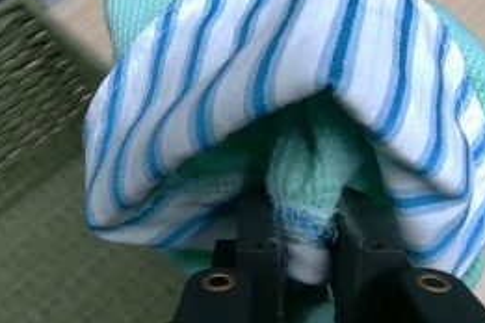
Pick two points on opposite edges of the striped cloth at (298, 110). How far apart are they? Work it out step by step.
Physical size ≈ 9.2 cm
Opposite edges: (99, 91), (484, 129)
Size in pixels = √((484 − 99)² + (129 − 91)²) = 387 px
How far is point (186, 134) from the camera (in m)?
0.082
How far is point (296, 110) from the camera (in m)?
0.092
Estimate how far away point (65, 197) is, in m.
0.308
